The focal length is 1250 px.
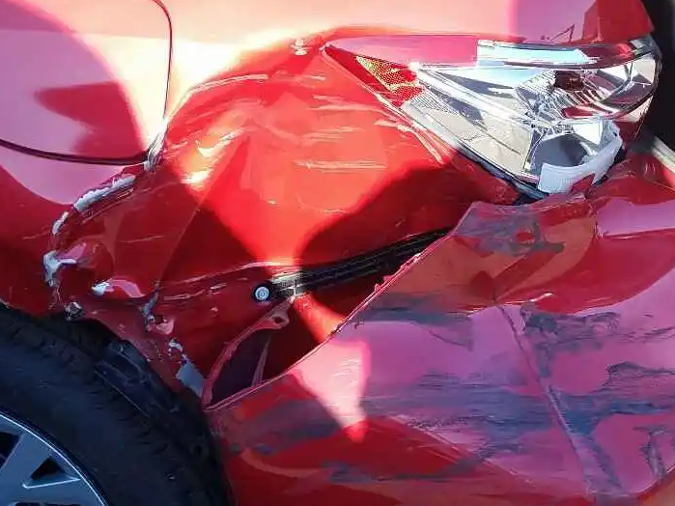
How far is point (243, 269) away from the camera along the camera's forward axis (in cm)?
183

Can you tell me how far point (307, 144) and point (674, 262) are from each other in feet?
1.90

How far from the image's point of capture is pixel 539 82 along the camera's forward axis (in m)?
1.83

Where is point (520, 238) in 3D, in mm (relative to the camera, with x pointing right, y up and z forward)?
(263, 20, 1817)

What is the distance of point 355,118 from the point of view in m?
1.80

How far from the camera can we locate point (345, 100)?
5.88ft

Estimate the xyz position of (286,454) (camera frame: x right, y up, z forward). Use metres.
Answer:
(-0.07, -0.28, 1.74)

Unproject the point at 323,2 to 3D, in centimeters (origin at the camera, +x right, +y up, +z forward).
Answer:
(-2, 35, 177)

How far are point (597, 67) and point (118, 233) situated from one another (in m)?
0.74

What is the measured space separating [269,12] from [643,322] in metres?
0.69

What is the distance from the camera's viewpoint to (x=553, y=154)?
1871mm

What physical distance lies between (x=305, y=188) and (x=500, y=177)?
0.94ft

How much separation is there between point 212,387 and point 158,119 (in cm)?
40

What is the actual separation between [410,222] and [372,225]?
6 centimetres

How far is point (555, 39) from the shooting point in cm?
183

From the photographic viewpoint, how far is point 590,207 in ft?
6.23

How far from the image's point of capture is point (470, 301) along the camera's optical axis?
1756 mm

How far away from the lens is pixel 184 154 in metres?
1.76
